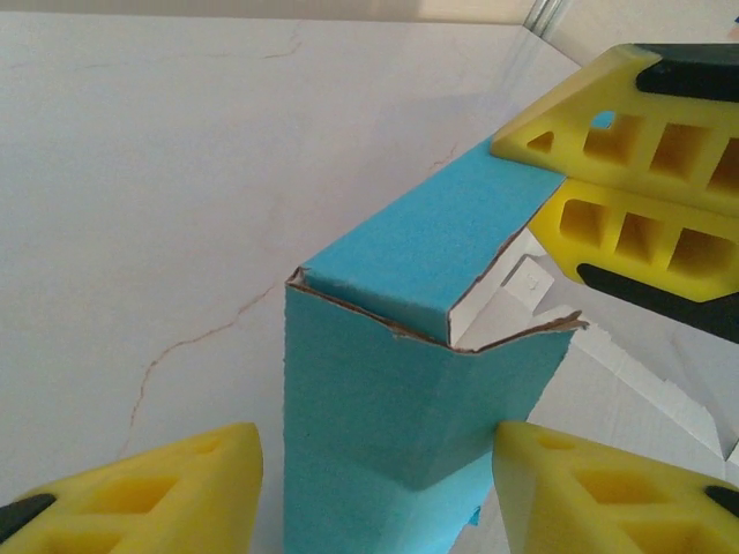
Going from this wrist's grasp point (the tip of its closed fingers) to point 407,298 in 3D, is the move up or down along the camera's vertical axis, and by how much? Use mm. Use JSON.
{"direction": "up", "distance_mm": 32}

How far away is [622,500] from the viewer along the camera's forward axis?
7.1 centimetres

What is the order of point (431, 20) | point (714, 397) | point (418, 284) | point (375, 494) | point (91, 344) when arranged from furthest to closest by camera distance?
point (431, 20) > point (714, 397) > point (91, 344) > point (375, 494) > point (418, 284)

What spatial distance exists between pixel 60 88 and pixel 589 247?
31.2cm

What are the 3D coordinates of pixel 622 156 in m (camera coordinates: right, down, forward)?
(0.054, -0.026, 0.097)

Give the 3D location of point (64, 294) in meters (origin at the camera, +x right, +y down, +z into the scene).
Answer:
(-0.130, 0.008, 0.191)

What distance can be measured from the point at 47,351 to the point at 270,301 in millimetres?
92

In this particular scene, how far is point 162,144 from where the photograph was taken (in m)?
0.271

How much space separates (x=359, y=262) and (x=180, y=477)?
0.043 metres

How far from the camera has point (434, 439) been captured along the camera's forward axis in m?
0.075

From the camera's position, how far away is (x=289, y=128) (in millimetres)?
323

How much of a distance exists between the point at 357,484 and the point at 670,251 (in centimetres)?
8.2

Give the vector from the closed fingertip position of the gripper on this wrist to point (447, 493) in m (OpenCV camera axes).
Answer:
(0.015, 0.011, 0.001)

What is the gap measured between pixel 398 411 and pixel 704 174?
0.075 metres

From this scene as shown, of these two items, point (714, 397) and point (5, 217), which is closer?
point (5, 217)

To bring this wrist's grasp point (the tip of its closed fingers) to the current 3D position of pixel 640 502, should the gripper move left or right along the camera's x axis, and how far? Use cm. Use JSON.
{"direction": "right", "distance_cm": 3.9}

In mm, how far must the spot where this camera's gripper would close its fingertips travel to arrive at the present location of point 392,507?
12

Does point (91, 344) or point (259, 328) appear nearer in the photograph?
point (91, 344)

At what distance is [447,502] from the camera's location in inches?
3.88

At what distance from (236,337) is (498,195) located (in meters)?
0.148

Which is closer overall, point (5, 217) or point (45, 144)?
point (5, 217)

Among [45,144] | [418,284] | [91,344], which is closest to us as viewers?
[418,284]

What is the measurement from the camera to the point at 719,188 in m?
0.088

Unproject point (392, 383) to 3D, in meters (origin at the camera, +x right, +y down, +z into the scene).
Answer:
(0.003, 0.017, 0.071)

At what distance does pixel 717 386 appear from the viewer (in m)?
0.292

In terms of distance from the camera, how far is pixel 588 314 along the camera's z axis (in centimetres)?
29.7

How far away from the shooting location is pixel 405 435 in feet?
0.247
